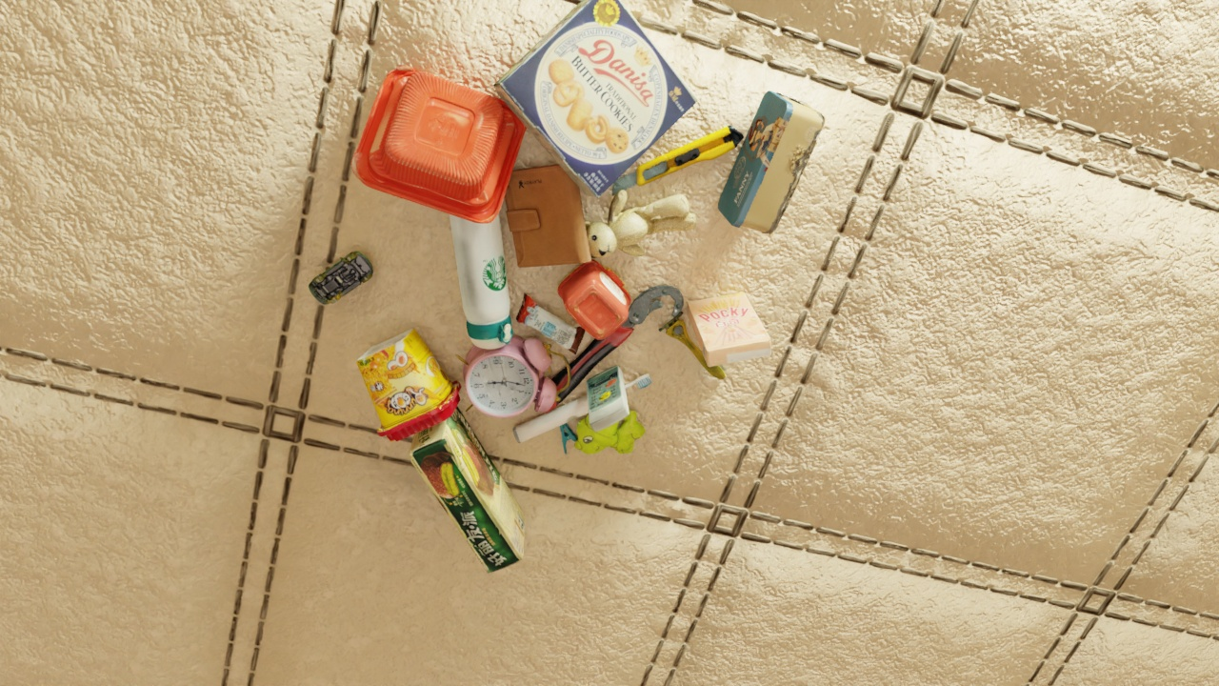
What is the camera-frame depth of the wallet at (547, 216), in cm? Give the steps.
Opposite edges: (549, 165), (549, 266)
Real size across the view ≈ 13.2 cm
Size in the image = 266 - 165 = 101 px
Focal length ≈ 870 px
Depth = focal length × real size / size in the image = 870 × 13.2 / 101 = 113.7 cm
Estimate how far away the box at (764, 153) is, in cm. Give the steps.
Opposite edges: (797, 101), (738, 226)
Real size across the view ≈ 17.9 cm
Size in the image = √((797 - 738)² + (226 - 101)²) = 138 px
Depth = focal length × real size / size in the image = 870 × 17.9 / 138 = 112.8 cm
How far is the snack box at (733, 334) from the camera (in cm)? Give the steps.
Opposite edges: (690, 337), (761, 320)
Real size across the view ≈ 9.9 cm
Size in the image = √((761 - 690)² + (337 - 320)²) = 73 px
Depth = focal length × real size / size in the image = 870 × 9.9 / 73 = 118.0 cm
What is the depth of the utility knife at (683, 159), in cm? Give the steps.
Opposite edges: (612, 189), (741, 133)
Real size across the view ≈ 18.7 cm
Size in the image = √((741 - 612)² + (189 - 133)²) = 141 px
Depth = focal length × real size / size in the image = 870 × 18.7 / 141 = 115.4 cm
